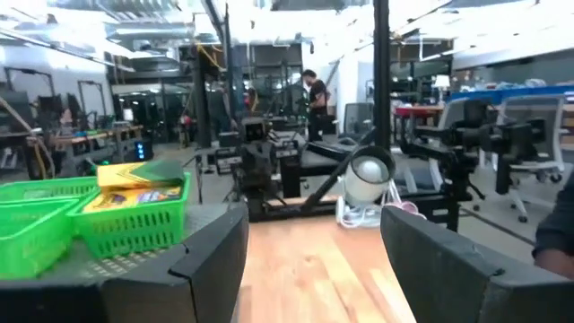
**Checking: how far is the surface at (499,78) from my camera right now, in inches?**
It's 188.3 inches away.

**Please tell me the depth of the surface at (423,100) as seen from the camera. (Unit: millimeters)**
Estimated at 5284 millimeters.

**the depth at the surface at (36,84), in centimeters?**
Maybe 433.2 centimeters.

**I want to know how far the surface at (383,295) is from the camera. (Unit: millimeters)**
Its depth is about 462 millimeters.

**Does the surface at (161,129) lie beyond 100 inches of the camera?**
yes

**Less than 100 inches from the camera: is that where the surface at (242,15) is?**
no

